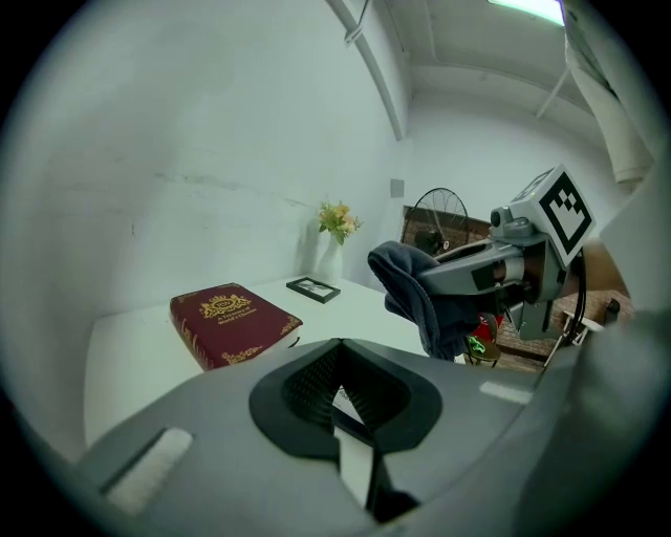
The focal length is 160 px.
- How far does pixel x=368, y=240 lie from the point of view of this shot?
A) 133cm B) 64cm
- A
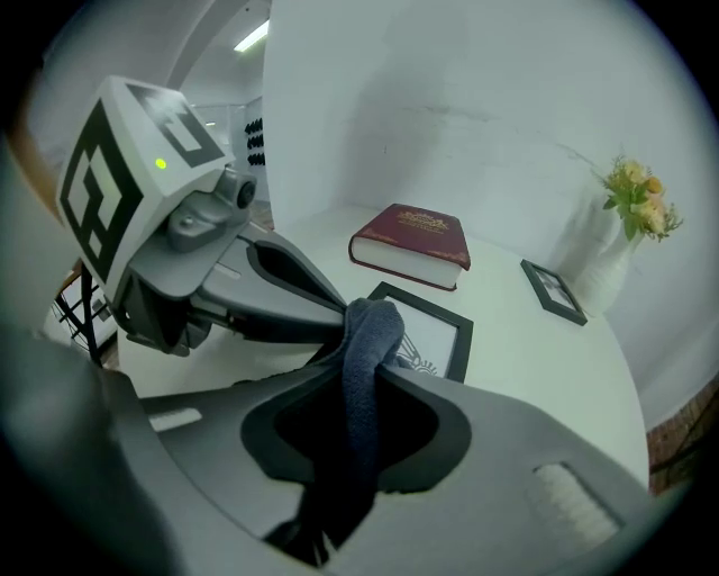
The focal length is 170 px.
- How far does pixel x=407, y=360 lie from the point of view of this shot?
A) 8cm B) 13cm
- B
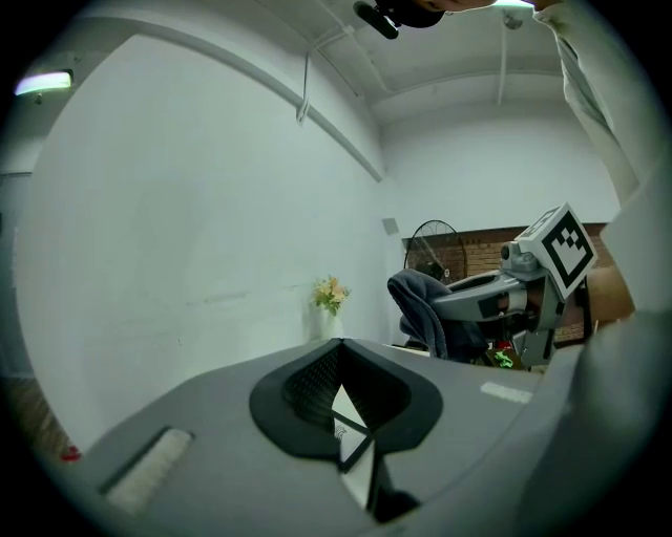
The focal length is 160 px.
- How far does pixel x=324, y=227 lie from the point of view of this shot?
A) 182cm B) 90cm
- B
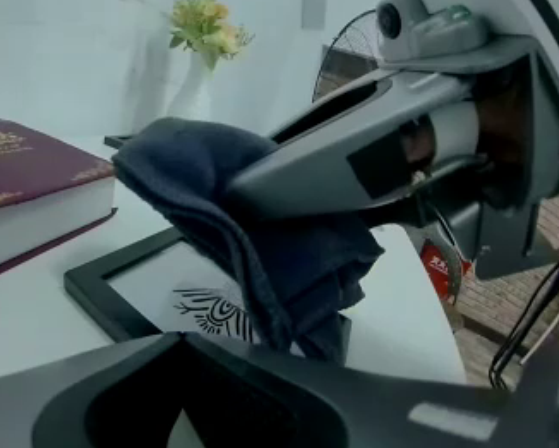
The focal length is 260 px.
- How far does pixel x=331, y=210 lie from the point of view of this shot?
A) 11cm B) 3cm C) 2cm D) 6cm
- A
